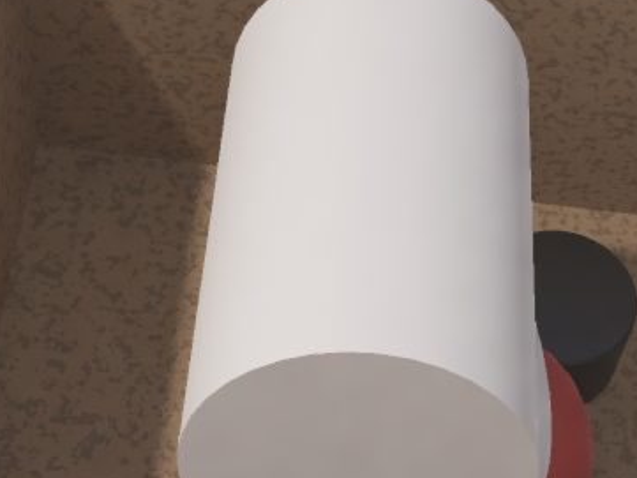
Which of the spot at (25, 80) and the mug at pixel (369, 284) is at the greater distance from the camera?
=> the spot at (25, 80)
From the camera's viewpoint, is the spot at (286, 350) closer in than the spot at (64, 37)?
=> yes
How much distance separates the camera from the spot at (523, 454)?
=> ~350 mm
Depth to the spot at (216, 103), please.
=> ~525 mm
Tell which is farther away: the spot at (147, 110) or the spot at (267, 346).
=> the spot at (147, 110)
